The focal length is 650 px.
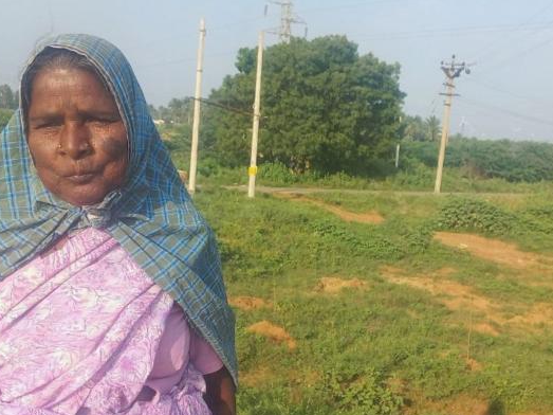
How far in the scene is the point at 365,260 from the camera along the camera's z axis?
11063 mm

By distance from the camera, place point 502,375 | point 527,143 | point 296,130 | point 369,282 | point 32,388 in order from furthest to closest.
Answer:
point 527,143 > point 296,130 > point 369,282 > point 502,375 > point 32,388

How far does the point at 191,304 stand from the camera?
4.17ft

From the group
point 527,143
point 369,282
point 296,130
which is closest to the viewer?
point 369,282

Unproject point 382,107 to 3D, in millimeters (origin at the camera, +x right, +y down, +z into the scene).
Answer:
(4200, -3963, 25613)

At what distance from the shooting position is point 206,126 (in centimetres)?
3117

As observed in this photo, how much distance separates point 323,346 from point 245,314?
1.20 m

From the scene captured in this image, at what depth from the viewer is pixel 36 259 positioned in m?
1.22

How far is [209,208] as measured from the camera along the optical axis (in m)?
14.2

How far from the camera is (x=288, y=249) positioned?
10.9m

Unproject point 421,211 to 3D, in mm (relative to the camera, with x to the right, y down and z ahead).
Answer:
(4231, 107, 18791)

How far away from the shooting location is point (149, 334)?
1198mm

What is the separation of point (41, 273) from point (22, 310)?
0.07m

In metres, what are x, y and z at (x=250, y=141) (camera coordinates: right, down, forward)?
(-0.99, -2.50, 24.65)

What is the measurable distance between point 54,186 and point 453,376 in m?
5.30

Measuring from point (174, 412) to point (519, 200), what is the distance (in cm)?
2132

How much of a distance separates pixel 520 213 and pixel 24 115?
1704cm

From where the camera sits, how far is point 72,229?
1.24 meters

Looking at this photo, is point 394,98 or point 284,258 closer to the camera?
point 284,258

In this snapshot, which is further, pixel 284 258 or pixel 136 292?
pixel 284 258

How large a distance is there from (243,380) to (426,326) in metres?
2.60

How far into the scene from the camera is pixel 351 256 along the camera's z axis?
11236 millimetres

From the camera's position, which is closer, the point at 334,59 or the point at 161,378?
the point at 161,378
